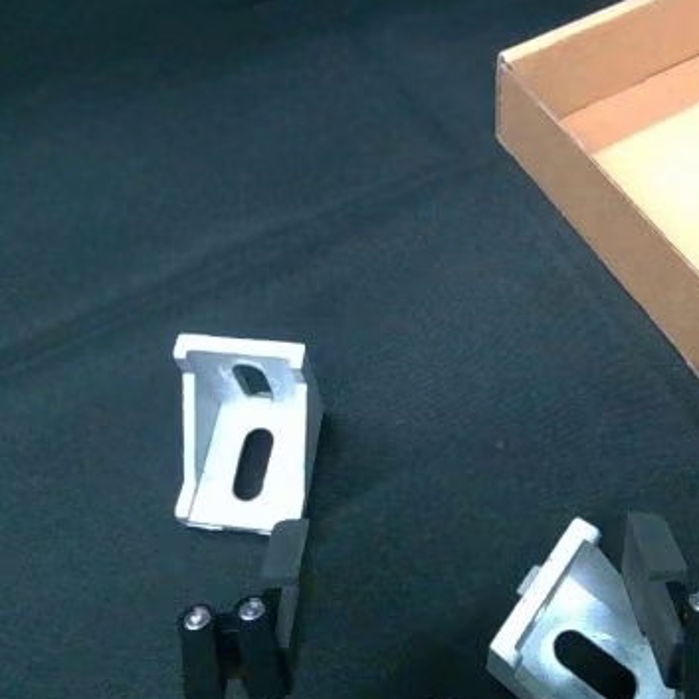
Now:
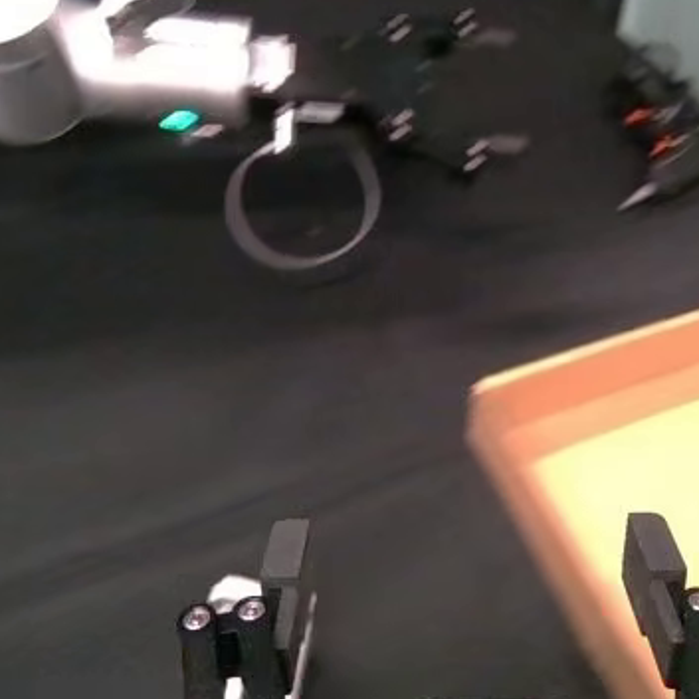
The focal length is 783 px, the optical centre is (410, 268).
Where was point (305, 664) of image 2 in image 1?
[319, 432]
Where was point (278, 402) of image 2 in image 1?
[243, 134]
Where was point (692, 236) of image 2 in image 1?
out of view
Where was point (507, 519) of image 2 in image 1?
[560, 231]
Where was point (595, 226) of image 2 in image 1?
out of view
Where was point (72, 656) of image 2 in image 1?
[16, 461]
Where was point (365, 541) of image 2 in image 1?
[377, 279]
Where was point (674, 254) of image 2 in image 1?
out of view
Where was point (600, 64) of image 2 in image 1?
out of view
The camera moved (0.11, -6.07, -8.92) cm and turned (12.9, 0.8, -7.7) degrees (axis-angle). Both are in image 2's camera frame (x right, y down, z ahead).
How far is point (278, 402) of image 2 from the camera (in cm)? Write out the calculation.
Same point in image 1: (243, 134)
Lens distortion: small
With the camera's turn undone = (243, 134) rotated by (-12.9, -0.8, 7.7) degrees = (242, 289)
Parallax in y = 289 − 402 = -113 px
Pixels from centre = 289 − 268 = 21 px
Depth = (focal length × move down − pixels from centre × move ahead) / parallax = (783 × (-6.07) − 21 × (-8.92)) / (-113) = (-4752.81 − (-187.32)) / (-113) = -4565.49 / (-113) = 40.4 cm
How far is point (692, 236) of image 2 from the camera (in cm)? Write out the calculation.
Same point in image 1: out of view, so can't triangulate
Estimated depth ≈ 52.0 cm
